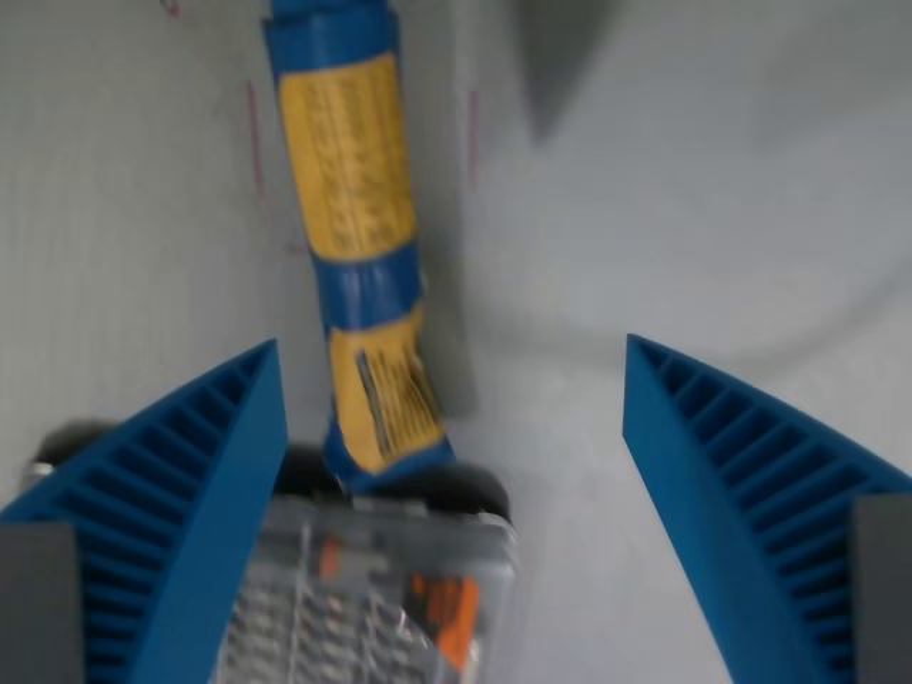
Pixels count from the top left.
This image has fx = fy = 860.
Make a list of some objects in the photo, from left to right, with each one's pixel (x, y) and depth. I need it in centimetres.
blue and yellow tube: [334, 61]; 21.6 cm
clear plastic case: [374, 592]; 30.0 cm

